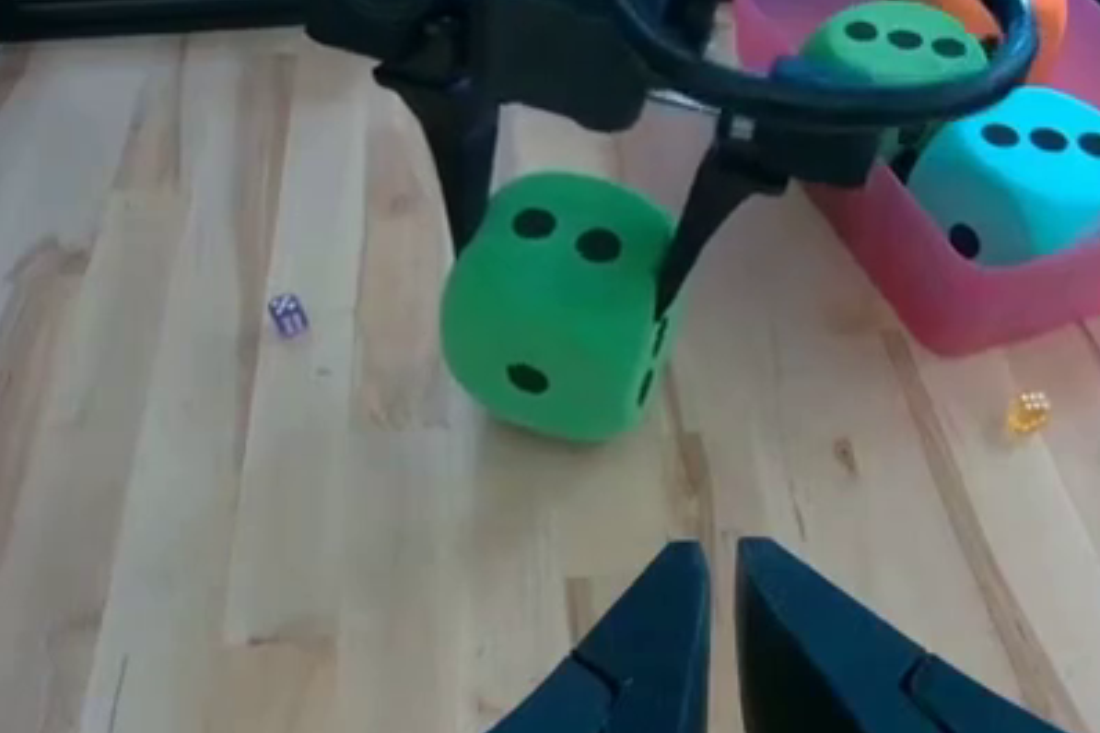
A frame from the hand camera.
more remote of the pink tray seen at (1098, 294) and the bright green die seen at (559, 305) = pink tray
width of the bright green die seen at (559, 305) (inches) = 3.2
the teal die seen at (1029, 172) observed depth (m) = 0.384
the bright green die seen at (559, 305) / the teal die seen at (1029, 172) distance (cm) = 21.3
